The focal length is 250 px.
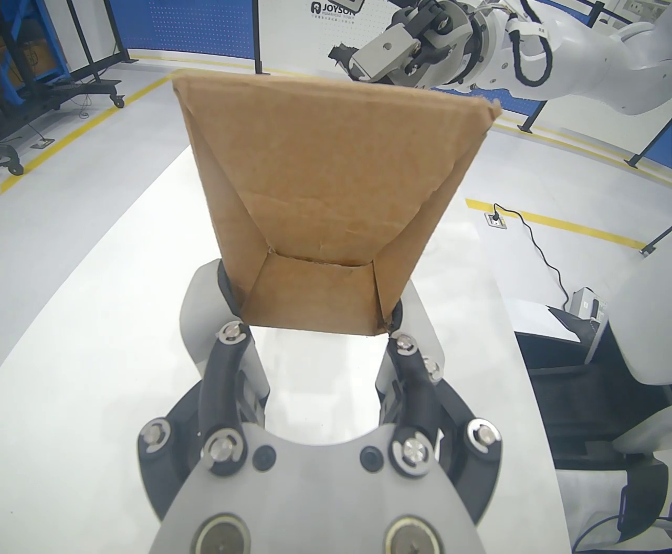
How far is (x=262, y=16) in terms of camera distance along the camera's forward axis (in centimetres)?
216.9

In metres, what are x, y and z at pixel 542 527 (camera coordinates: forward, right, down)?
(0.210, 0.214, 0.237)

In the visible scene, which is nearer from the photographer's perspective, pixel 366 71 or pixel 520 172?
pixel 366 71

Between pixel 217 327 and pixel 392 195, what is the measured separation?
0.251 feet

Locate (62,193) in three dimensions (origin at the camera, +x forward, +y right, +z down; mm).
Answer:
(1227, -1367, -469)

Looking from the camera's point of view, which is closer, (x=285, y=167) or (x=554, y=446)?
(x=285, y=167)

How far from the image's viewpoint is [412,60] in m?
0.175

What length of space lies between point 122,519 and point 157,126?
227.1cm

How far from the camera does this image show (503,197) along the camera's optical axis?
172.8 cm

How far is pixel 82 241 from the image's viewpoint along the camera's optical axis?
1064 mm

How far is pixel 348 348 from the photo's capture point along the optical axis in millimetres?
296

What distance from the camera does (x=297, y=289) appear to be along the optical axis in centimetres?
10.2

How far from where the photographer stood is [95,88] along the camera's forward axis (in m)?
1.729

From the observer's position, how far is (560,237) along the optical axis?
1548 millimetres

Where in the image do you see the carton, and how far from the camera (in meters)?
(331, 172), 0.068 meters

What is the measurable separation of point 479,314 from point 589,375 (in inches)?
19.53

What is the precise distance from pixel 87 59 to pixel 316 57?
2.099 m

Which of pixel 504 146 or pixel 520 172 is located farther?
pixel 504 146
